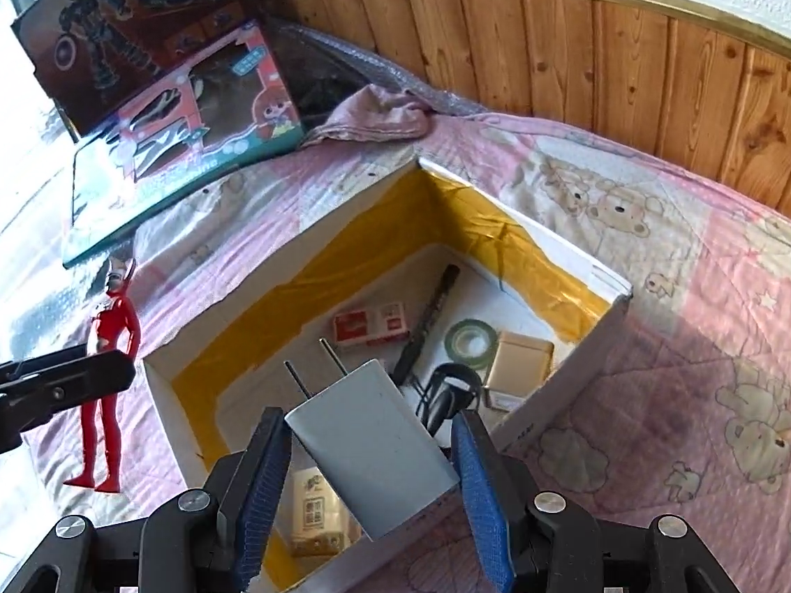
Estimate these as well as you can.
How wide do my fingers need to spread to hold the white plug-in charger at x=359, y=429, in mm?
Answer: 29
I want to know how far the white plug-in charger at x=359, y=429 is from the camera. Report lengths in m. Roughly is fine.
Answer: 0.11
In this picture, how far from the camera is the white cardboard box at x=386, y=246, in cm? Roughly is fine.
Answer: 42
